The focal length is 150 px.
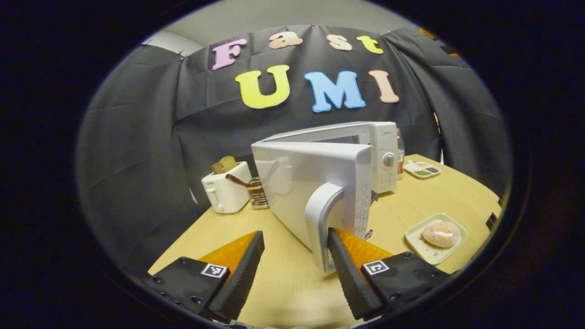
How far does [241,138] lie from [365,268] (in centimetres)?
86.6

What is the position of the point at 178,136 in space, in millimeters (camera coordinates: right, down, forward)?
(-744, -223, 734)

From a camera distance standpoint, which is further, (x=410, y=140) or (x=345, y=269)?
(x=410, y=140)

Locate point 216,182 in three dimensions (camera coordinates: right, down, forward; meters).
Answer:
(-0.270, 0.063, 0.472)

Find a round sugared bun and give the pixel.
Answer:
[441, 233]

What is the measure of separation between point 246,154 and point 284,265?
2.332ft

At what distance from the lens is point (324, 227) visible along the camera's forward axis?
0.12 m

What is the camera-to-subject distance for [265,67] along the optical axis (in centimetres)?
74.5

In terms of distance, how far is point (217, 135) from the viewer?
0.79 m

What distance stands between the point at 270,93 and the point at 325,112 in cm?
36.0

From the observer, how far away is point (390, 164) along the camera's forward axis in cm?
39.0

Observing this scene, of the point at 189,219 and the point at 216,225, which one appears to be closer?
the point at 216,225

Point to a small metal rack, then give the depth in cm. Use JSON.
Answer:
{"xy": [257, 193], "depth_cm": 52.4}

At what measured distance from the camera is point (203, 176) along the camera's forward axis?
2.709 ft

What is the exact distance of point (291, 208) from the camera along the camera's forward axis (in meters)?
0.27

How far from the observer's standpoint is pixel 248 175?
0.66 meters

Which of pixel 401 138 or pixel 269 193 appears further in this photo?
pixel 401 138

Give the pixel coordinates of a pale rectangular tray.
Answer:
[413, 237]

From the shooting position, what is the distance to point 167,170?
24.93 inches

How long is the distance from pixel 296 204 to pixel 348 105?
824mm
